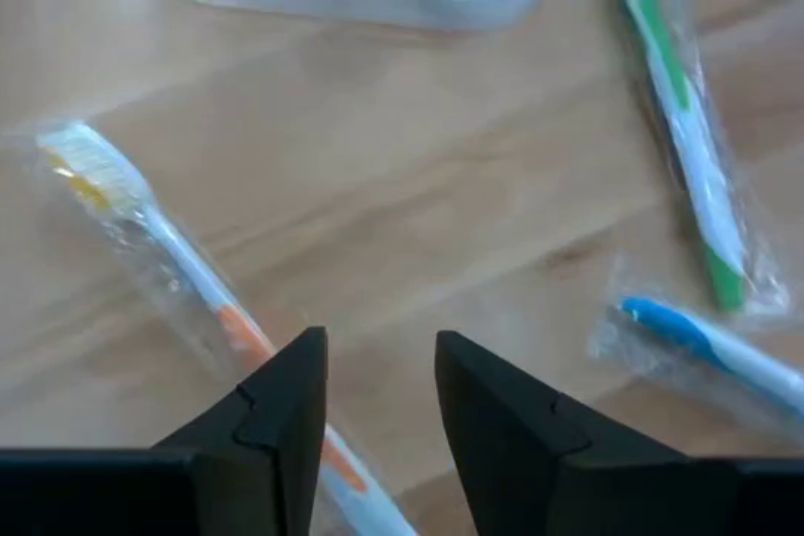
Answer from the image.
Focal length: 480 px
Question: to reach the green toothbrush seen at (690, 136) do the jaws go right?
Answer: Yes.

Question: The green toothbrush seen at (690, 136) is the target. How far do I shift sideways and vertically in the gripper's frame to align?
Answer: 97 millimetres to the right; 45 millimetres up.

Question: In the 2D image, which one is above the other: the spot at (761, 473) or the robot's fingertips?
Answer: The robot's fingertips.

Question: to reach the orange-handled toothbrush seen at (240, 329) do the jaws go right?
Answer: No.

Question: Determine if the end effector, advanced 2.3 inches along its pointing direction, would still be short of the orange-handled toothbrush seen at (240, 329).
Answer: No.

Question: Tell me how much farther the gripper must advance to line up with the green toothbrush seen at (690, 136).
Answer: About 53 millimetres.

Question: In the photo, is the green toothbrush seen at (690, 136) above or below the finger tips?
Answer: Above.

